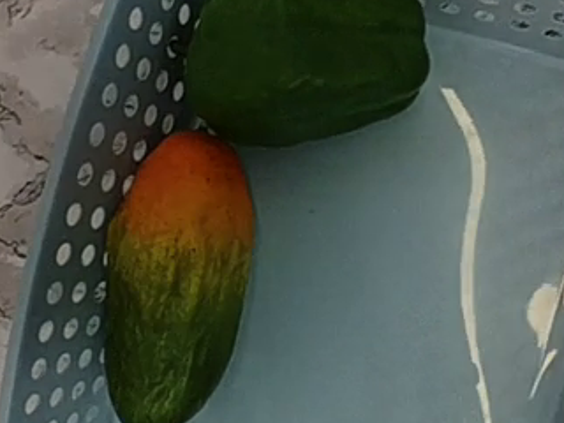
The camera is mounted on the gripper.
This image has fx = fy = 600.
Prompt: Camera-to-point 154,219 range? In cm, please. Number only.
Response: 20.9

Prompt: how far away is point 90,90 from the camera in this shot
In cm, please. Number only.
Response: 19.6

Prompt: how far is it point 261,29 to point 423,208
In cm, please. Number only.
Response: 10.0

Prompt: what depth is point 423,208 at
In cm, please. Number only.
Response: 24.3

